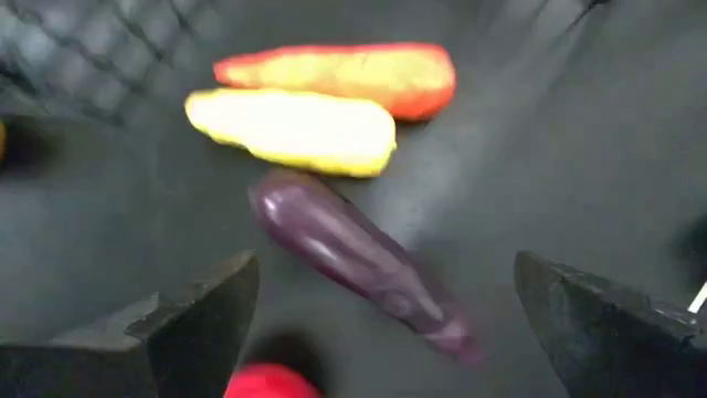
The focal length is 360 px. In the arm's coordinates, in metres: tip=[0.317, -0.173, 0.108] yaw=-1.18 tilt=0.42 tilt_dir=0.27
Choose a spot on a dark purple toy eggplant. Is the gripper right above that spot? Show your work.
Dark purple toy eggplant: at (359, 260)
Going straight down, the gripper lands at: (369, 249)
Gap right in the image ≈ -0.005 m
Gap up in the image ≈ -0.004 m
Image right, in the arm's axes = (cos(yaw), sin(yaw)) = (cos(-1.18), sin(-1.18)) = (0.381, -0.925)
Image up, in the arm's axes = (-sin(yaw), cos(yaw)) = (0.925, 0.381)
Move = gap right * image right + gap up * image up = -0.005 * (0.381, -0.925) + (-0.004) * (0.925, 0.381) = (-0.006, 0.003) m
New position = tip + move = (0.317, -0.173) + (-0.006, 0.003) = (0.311, -0.170) m
Length of the move = sqrt((-0.006)^2 + 0.003^2) = 0.007 m
Lined up (within 0.02 m)? 0.007 < 0.02, so yes
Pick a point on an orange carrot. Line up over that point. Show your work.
Orange carrot: at (344, 75)
Going straight down, the gripper lands at: (369, 249)
Gap right in the image ≈ -0.014 m
Gap up in the image ≈ 0.095 m
Image right, in the arm's axes = (cos(yaw), sin(yaw)) = (cos(-1.18), sin(-1.18)) = (0.381, -0.925)
Image up, in the arm's axes = (-sin(yaw), cos(yaw)) = (0.925, 0.381)
Move = gap right * image right + gap up * image up = -0.014 * (0.381, -0.925) + 0.095 * (0.925, 0.381) = (0.083, 0.049) m
New position = tip + move = (0.317, -0.173) + (0.083, 0.049) = (0.400, -0.124) m
Length of the move = sqrt(0.083^2 + 0.049^2) = 0.096 m
Lined up before moving (within 0.02 m)? 0.096 >= 0.02, so no
